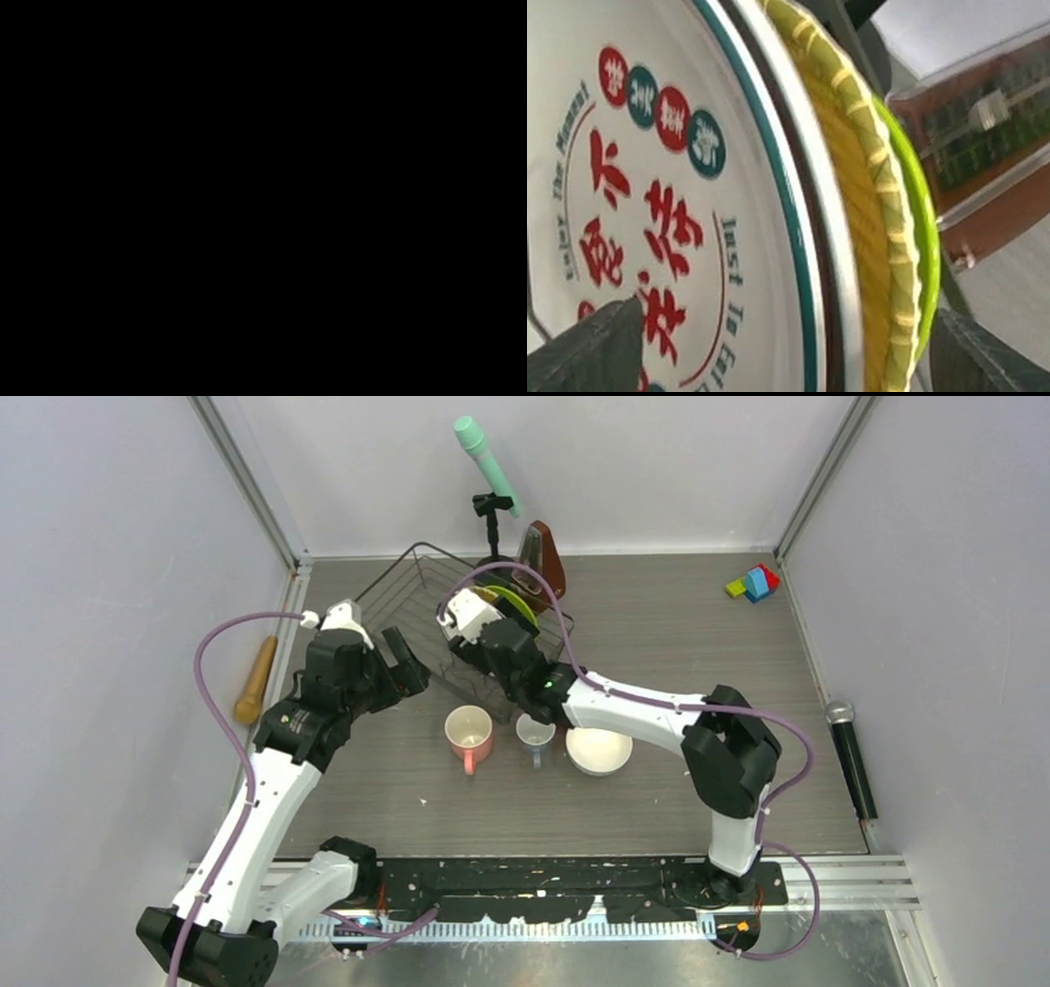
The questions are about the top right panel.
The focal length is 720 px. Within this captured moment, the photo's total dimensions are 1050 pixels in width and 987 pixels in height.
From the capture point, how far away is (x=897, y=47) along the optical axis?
522mm

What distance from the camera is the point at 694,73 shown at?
18.4cm

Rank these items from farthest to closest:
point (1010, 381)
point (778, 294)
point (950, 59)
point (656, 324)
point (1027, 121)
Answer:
point (950, 59) > point (1027, 121) > point (656, 324) > point (778, 294) > point (1010, 381)

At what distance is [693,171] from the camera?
19.4cm

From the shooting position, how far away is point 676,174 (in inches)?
7.91

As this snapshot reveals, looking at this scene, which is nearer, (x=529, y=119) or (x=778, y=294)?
(x=778, y=294)

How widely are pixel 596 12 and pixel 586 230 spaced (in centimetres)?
7.2

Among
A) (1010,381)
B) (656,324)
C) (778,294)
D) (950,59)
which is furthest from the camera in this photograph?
(950,59)

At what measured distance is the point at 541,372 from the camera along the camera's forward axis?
0.334ft

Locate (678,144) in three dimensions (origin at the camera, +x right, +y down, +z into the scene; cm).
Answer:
(-3.0, -1.4, 19.7)

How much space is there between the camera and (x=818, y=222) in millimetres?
160

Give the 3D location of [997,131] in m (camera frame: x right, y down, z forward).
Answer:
(0.098, -0.030, 0.342)

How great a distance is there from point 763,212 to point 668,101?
0.155 ft

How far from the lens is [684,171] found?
197mm

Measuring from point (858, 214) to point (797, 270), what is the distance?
0.139 feet

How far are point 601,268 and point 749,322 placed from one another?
0.243 ft

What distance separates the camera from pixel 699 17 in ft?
0.571

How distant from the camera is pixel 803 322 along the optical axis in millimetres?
159

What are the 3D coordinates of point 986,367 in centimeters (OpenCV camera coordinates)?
(3.0, 2.6, 10.6)

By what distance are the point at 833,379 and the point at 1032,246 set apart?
0.383 metres

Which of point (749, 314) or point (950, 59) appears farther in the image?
point (950, 59)

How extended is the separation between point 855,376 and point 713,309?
1.99 inches
